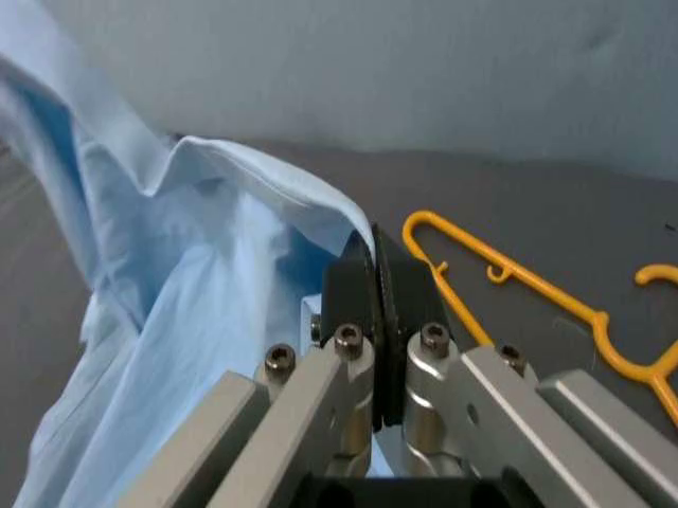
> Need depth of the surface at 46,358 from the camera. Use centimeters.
47.0 cm.
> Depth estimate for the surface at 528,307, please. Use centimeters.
38.0 cm.
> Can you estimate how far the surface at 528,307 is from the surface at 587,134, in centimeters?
22.0 cm.
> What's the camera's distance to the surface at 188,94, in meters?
0.689 m.
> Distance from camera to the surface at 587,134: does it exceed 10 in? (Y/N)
Y.
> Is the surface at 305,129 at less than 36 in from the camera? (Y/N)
Y.
